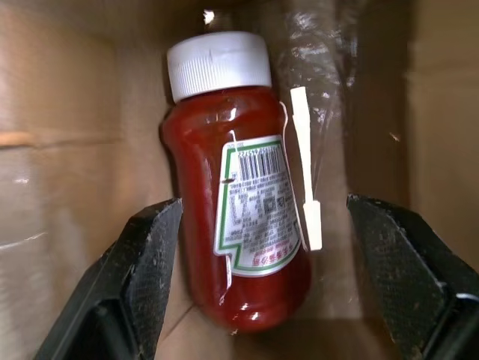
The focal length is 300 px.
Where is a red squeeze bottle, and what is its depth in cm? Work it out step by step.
Position in the image: (250, 270)
Edge pixels: (207, 34), (260, 329)
Size in the image = sqrt((260 - 207)^2 + (329 - 34)^2) = 300 px
Physical size ≈ 13.0 cm
Distance from the camera = focal length * physical size / size in the image = 300 * 13.0 / 300 = 13.0 cm
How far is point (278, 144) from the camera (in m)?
0.134
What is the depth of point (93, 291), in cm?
6.1
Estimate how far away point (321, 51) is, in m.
0.149
